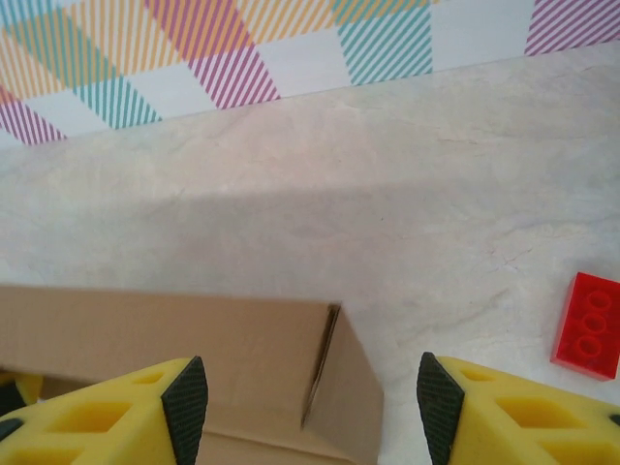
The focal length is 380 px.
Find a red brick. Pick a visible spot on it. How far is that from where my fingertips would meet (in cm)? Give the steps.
Where the fingertips would meet: at (311, 377), depth ≈ 9.3 cm
Red brick: at (586, 325), depth ≈ 24.9 cm
Ahead = object depth - fingertip depth = 24.9 - 9.3 = 15.6 cm
Right of the fingertips ≈ 18.4 cm
Down from the fingertips ≈ 2.5 cm
Total distance = sqrt(ahead^2 + right^2 + down^2) = sqrt(15.6^2 + 18.4^2 + 2.5^2) = 24.3 cm
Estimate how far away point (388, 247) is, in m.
0.338
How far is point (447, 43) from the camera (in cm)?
37.4
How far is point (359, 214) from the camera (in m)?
0.361
